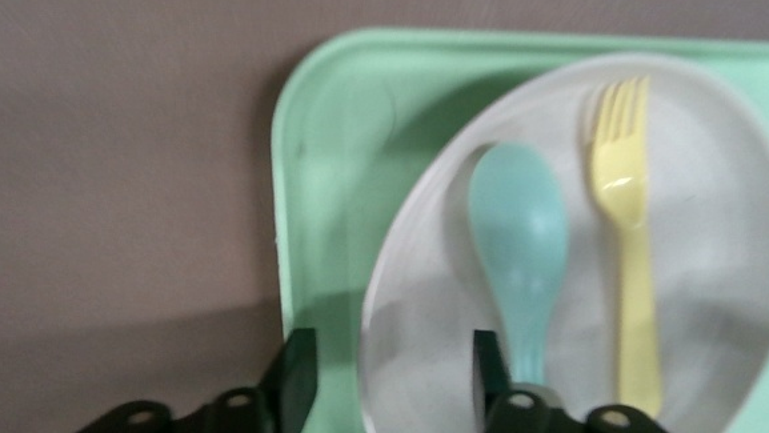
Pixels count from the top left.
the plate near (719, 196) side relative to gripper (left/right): right
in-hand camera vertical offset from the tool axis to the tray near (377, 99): up: 8.9 centimeters
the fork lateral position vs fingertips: right: 8.0 centimeters
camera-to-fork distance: 18.8 centimeters
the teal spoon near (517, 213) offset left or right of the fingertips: right: 4.1 centimeters
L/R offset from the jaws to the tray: left: 0.5 centimeters
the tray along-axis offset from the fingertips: 0.8 centimeters
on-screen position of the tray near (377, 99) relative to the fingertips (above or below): above
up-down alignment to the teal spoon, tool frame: up: 5.2 centimeters
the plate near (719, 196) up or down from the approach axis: up
